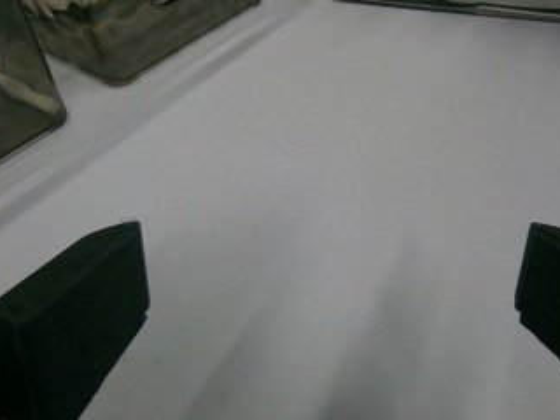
Judge whether the spot at x=63, y=268 lies more than 8.9cm away from the camera.
no
From where the camera sits, does the spot at x=137, y=67 lie nearer than the spot at x=2, y=69?
no
Could you work out the distance between the spot at x=42, y=123 and the spot at x=354, y=193?
15.1cm
ok so the spot at x=503, y=275 and the spot at x=42, y=123, which one is further away from the camera in this shot
the spot at x=42, y=123
how far between the spot at x=2, y=69 and the spot at x=137, y=67
7.0cm
Does the spot at x=77, y=63 or the spot at x=354, y=193 sit farther from the camera?
the spot at x=77, y=63
